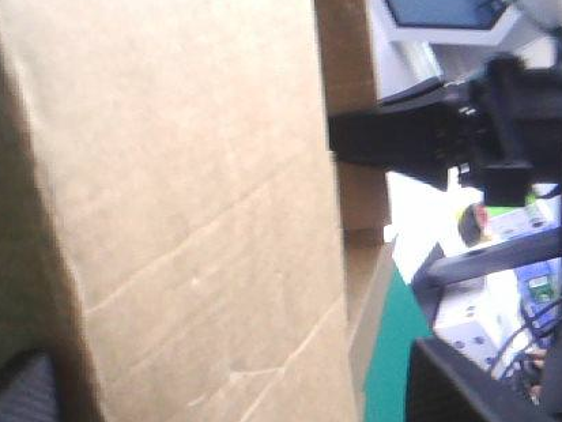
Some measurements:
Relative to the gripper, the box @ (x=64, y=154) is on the left.
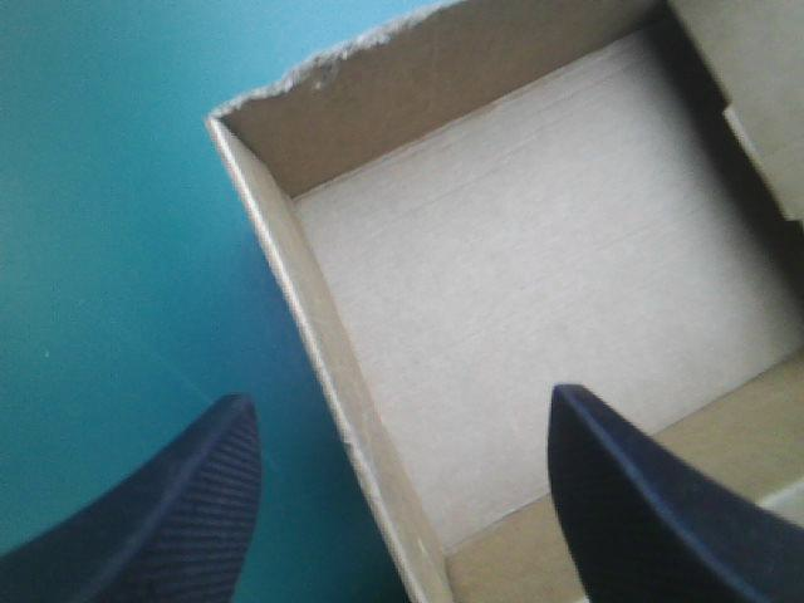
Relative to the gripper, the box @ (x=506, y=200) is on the right.
